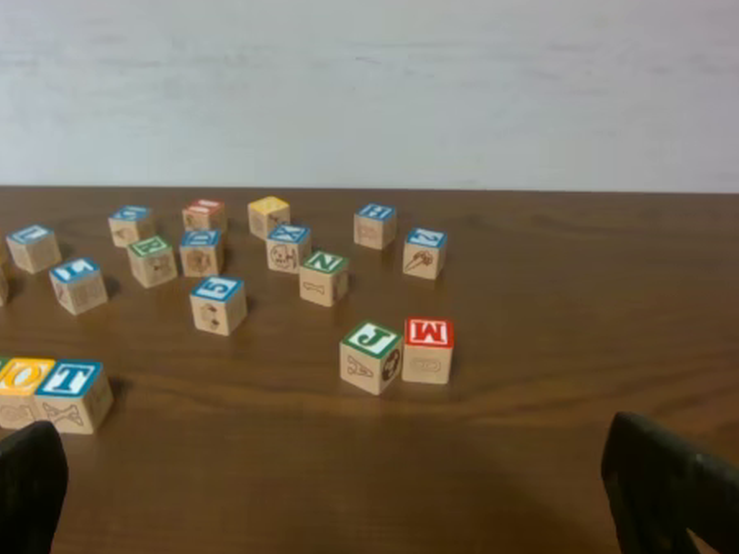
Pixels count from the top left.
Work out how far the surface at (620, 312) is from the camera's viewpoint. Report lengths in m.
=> I'd estimate 0.423 m.
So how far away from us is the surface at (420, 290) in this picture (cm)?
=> 44.2 cm from the camera.
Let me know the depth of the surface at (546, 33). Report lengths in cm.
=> Somewhere near 53.8 cm.
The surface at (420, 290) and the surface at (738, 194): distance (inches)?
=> Close to 16.5 in.
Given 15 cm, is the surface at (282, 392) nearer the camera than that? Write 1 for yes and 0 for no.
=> 0
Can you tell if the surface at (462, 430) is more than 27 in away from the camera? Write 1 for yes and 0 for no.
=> 0
